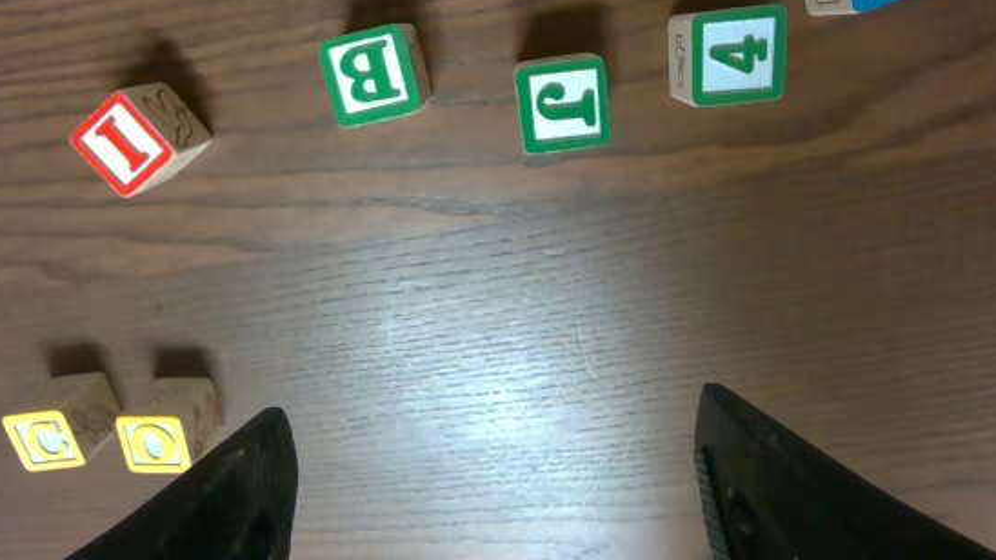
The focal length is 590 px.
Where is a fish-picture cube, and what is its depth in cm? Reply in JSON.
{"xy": [727, 42], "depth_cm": 19.1}
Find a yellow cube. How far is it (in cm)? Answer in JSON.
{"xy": [57, 433], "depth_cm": 25.8}
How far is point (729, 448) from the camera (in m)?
0.081
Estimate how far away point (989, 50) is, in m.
0.215
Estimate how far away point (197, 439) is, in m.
0.266
